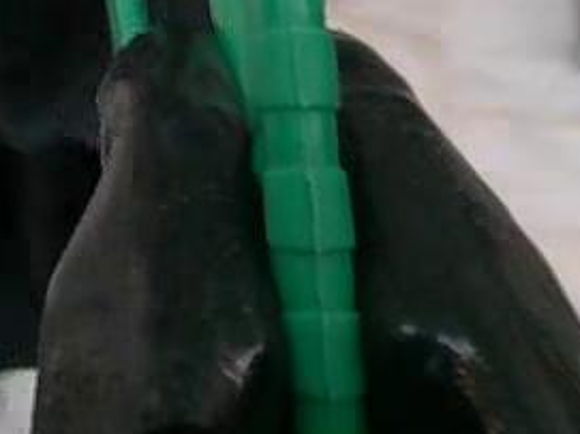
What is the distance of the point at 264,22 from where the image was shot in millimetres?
66

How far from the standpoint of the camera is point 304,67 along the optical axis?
65 mm

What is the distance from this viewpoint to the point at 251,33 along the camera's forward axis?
68 mm

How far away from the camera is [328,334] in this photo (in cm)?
6.1

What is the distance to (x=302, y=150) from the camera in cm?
6.4

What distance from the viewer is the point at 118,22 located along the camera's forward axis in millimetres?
124

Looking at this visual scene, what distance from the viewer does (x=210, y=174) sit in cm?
6.3

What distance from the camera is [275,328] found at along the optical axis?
0.191 feet

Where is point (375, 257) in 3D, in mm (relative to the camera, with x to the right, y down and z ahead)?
(6, 3, 62)

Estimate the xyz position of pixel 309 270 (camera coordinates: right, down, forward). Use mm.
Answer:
(1, 4, 61)

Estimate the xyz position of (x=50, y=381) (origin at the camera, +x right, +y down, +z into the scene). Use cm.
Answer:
(-1.6, 1.1, 5.9)

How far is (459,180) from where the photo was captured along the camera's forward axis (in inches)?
2.65
